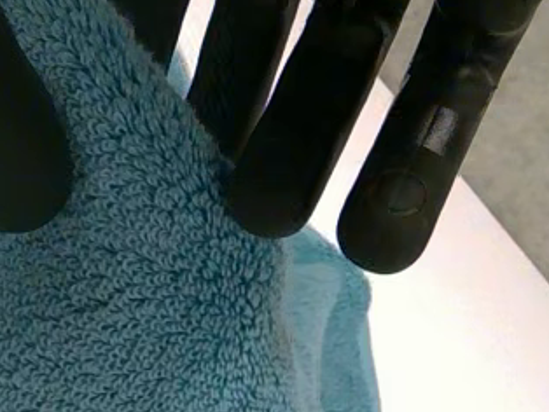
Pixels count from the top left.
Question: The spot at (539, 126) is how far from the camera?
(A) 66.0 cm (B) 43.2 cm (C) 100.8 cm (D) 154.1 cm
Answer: (A) 66.0 cm

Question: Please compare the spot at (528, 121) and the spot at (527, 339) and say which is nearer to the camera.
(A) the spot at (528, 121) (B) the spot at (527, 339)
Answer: (B) the spot at (527, 339)

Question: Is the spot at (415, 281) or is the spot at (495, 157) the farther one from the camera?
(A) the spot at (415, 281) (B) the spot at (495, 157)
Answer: (B) the spot at (495, 157)

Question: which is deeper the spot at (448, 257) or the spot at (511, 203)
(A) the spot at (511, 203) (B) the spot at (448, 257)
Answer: (A) the spot at (511, 203)

